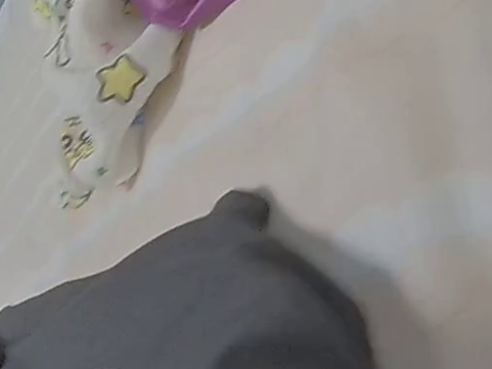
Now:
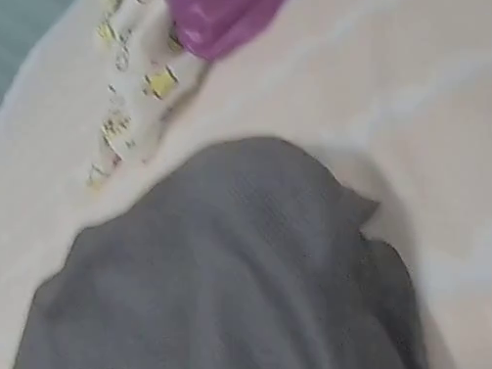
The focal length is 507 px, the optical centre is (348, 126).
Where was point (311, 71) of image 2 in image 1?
[358, 61]
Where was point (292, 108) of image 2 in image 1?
[337, 132]
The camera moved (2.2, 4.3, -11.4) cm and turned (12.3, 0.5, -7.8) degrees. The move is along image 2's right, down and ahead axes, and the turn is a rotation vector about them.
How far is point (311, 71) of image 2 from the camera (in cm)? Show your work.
Match in image 1: (358, 61)
Lens distortion: small
Corrected for the turn = (358, 61) rotated by (-12.3, -0.5, 7.8) degrees = (355, 172)
Shift in y = 172 − 71 = 101 px
Pixels from centre = 172 − 126 = 46 px
Depth = (focal length × move down − pixels from centre × move ahead) ÷ shift = (507 × 4.3 − 46 × (-11.4)) ÷ 101 = (2180.1 − (-524.4)) ÷ 101 = 2704.5 ÷ 101 = 26.8 cm
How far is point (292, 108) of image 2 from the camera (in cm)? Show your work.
Match in image 1: (337, 132)
Lens distortion: small
Corrected for the turn = (337, 132) rotated by (-12.3, -0.5, 7.8) degrees = (324, 241)
Shift in y = 241 − 108 = 133 px
Pixels from centre = 241 − 126 = 115 px
Depth = (focal length × move down − pixels from centre × move ahead) ÷ shift = (507 × 4.3 − 115 × (-11.4)) ÷ 133 = (2180.1 − (-1311)) ÷ 133 = 3491.1 ÷ 133 = 26.2 cm
